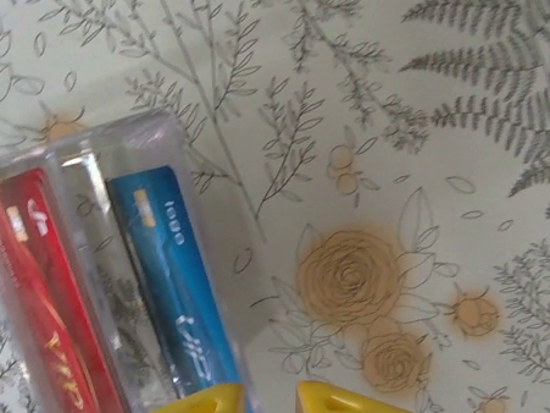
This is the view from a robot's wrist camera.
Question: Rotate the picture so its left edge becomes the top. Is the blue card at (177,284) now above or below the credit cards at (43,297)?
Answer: below

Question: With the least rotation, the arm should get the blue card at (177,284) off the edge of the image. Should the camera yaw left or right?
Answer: right

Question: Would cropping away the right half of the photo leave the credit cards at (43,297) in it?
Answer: yes

